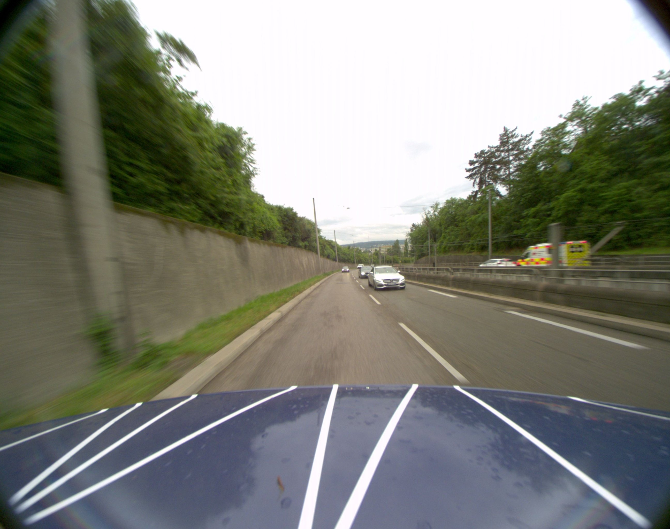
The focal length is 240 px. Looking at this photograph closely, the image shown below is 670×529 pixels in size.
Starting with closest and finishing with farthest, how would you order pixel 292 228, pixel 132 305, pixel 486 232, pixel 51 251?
1. pixel 51 251
2. pixel 132 305
3. pixel 292 228
4. pixel 486 232

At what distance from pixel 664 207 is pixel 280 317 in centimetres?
2896

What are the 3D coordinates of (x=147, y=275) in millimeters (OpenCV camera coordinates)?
(-3457, 163, 4316)

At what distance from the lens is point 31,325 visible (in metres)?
2.62

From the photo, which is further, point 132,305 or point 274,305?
point 274,305

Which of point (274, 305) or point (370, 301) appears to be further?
point (370, 301)

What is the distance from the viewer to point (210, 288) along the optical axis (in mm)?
6228

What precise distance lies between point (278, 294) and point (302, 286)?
514cm

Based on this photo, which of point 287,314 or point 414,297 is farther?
point 414,297

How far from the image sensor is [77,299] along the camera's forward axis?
319 centimetres

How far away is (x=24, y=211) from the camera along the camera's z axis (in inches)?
107

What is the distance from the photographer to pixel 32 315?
104 inches

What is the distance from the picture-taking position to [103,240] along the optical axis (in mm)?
3495

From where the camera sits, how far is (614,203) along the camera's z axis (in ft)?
68.5

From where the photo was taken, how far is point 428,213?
76.7 metres

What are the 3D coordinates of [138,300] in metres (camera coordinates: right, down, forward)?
(-3.39, 0.57, 4.02)

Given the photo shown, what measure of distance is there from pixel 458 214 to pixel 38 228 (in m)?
64.9

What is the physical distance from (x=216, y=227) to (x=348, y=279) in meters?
17.2

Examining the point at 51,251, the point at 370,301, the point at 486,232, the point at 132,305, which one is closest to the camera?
the point at 51,251

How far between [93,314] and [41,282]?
70 cm

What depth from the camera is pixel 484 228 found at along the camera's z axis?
4539cm

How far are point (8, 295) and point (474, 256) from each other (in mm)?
46933

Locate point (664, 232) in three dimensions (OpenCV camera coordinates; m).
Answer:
(25.65, -2.71, 18.41)
